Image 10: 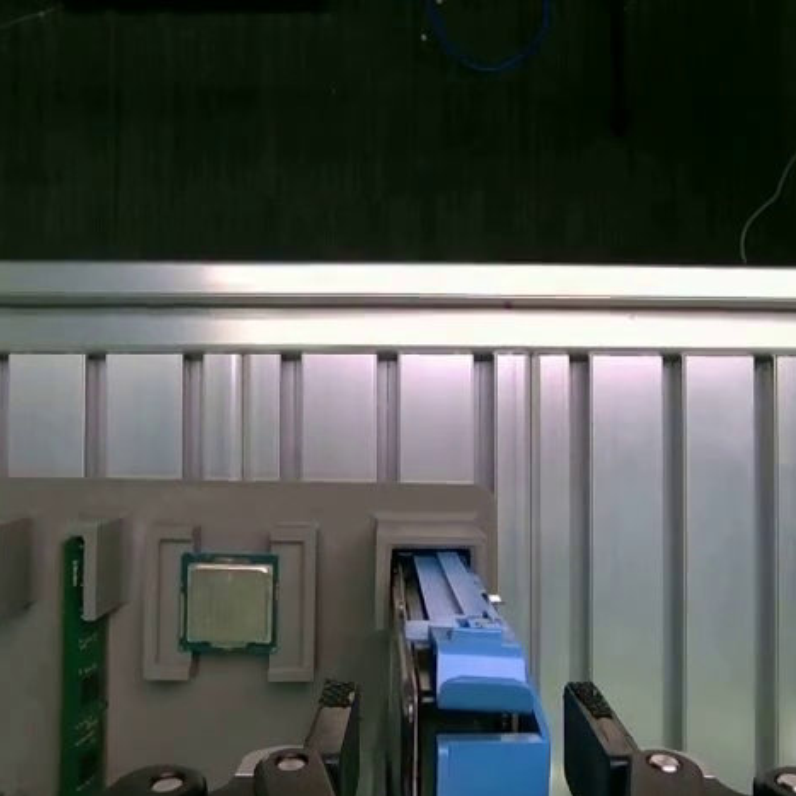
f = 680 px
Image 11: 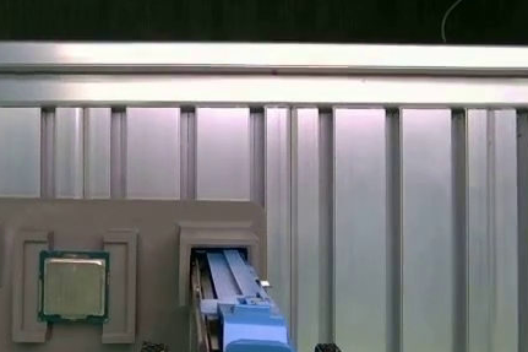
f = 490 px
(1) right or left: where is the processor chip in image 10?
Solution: left
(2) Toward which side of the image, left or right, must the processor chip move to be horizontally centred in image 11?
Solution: right
